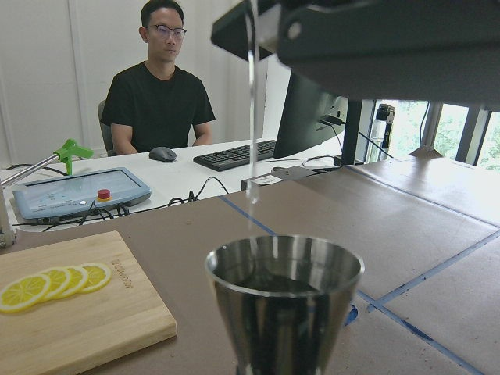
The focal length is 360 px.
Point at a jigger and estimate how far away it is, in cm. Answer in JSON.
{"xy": [285, 300], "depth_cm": 16.2}
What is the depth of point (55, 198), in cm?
88.3
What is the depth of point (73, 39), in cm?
216.4
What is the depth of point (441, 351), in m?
0.40
